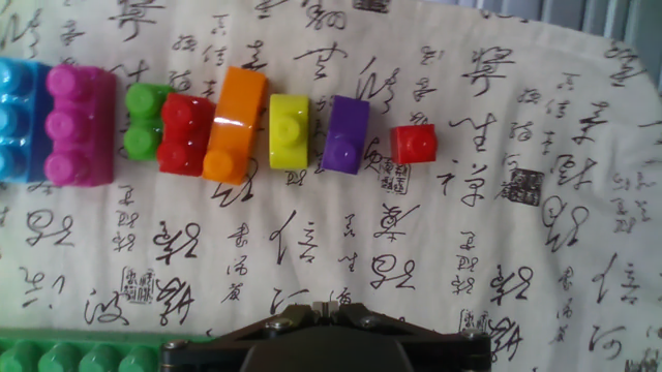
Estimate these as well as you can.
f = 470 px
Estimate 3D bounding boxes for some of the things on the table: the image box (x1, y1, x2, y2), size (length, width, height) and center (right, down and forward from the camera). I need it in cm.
red toy block: [156, 93, 215, 177], [5.9, 3.3, 5.5], [-11.3, -4.0, 37.6] cm
purple toy block: [44, 65, 116, 187], [9.0, 3.2, 5.5], [-19.5, -4.7, 37.2] cm
yellow toy block: [269, 94, 308, 169], [6.0, 2.9, 5.5], [-3.4, -4.4, 37.9] cm
red toy block: [390, 124, 438, 164], [3.1, 3.0, 5.0], [6.7, -3.4, 38.7] cm
green toy block: [124, 83, 175, 160], [6.1, 3.2, 3.7], [-14.7, -5.2, 38.3] cm
orange toy block: [203, 66, 268, 185], [9.0, 3.4, 5.5], [-7.6, -4.9, 37.7] cm
purple toy block: [321, 95, 369, 175], [6.0, 3.1, 5.5], [1.2, -4.2, 38.1] cm

